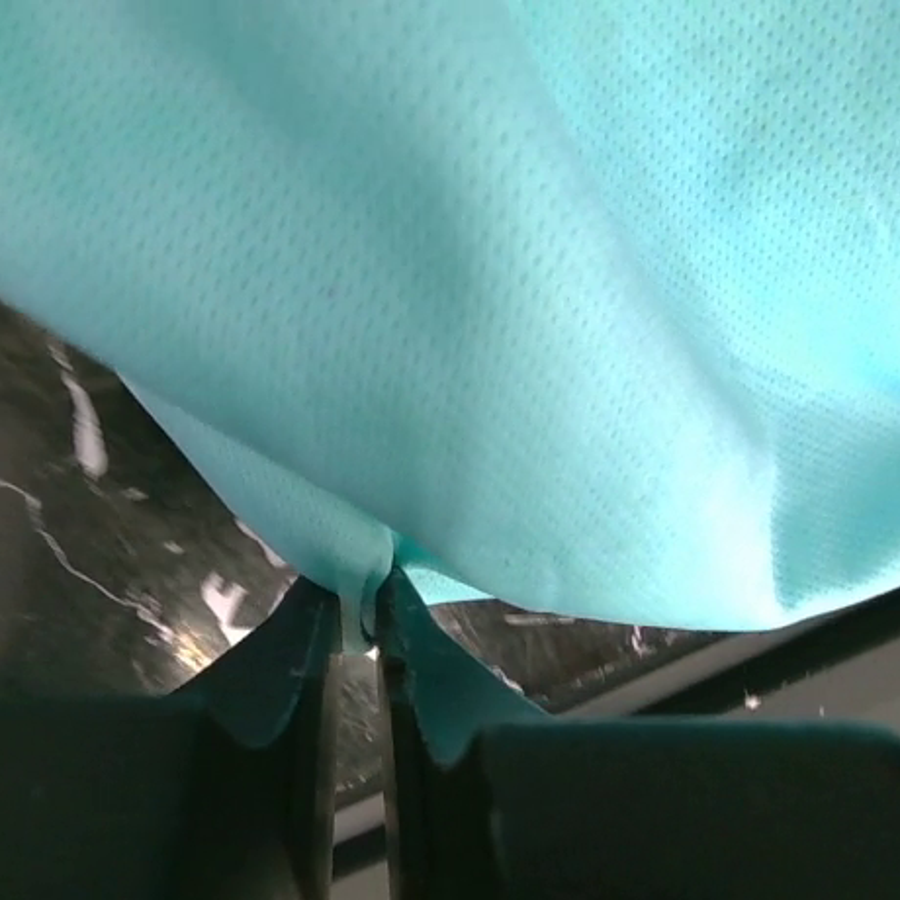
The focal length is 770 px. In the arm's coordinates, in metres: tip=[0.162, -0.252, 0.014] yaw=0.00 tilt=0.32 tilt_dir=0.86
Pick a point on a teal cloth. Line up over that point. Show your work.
Teal cloth: at (556, 304)
Going straight down, the gripper lands at: (356, 559)
Offset right in the image ~ 0.017 m
Offset up in the image ~ 0.067 m
Image right, in the arm's axes = (cos(yaw), sin(yaw)) = (cos(0.00), sin(0.00)) = (1.000, 0.000)
Image up, in the arm's axes = (-sin(yaw), cos(yaw)) = (0.000, 1.000)
Move = offset right * image right + offset up * image up = 0.017 * (1.000, 0.000) + 0.067 * (0.000, 1.000) = (0.017, 0.067) m
Goal = tip + move = (0.162, -0.252) + (0.017, 0.067) = (0.179, -0.185) m
Length of the move = sqrt(0.017**2 + 0.067**2) = 0.069 m
Lined up to begin with (within 0.02 m)? 0.069 >= 0.02, so no
